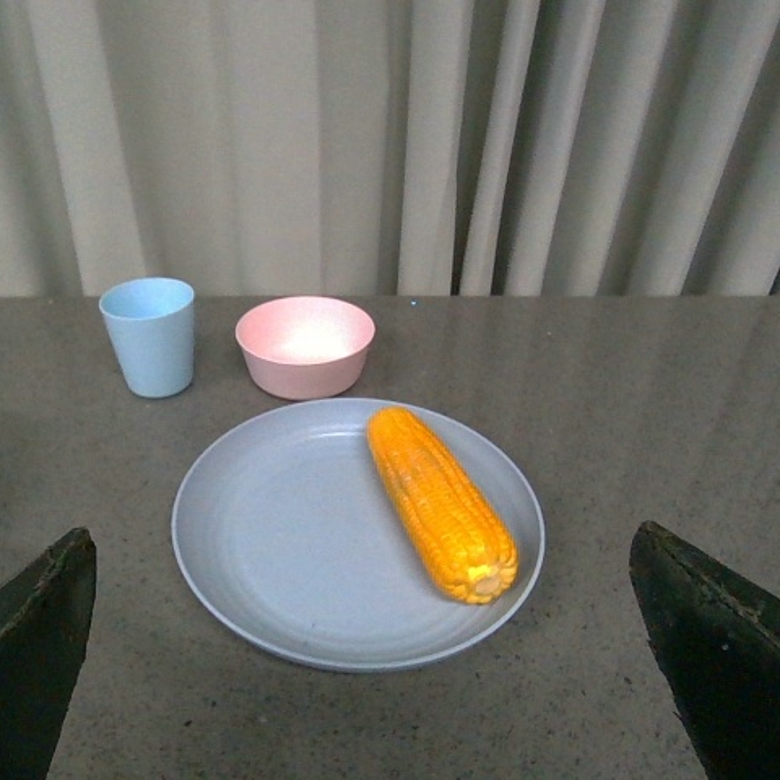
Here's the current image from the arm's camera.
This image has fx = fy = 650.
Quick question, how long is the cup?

about 4.0 in

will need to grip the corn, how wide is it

about 2.0 in

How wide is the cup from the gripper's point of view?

about 2.6 in

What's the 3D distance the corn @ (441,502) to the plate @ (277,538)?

about 4.2 in

